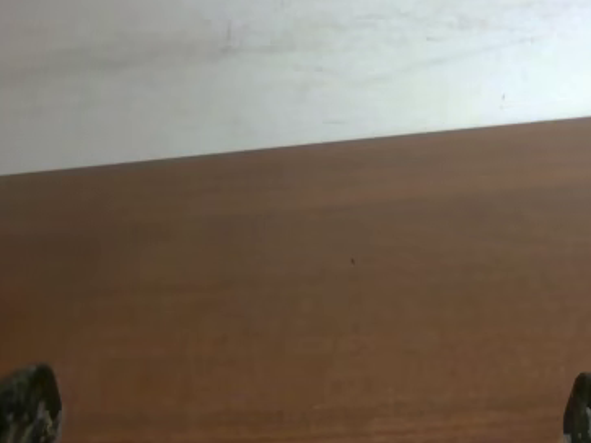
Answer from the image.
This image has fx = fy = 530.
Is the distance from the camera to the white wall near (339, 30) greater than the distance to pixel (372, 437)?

Yes

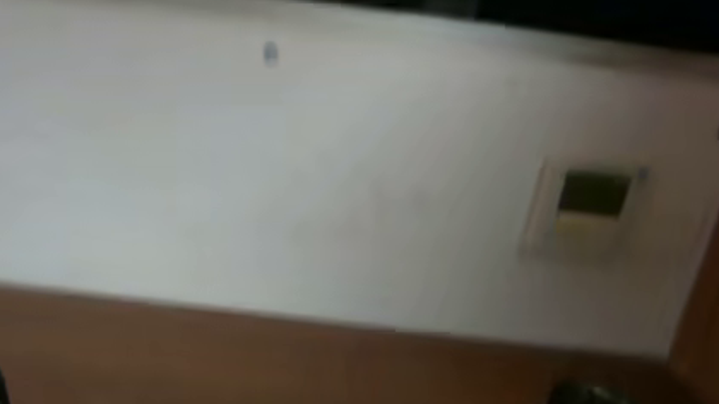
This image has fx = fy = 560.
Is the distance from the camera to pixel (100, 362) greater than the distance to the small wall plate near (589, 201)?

No

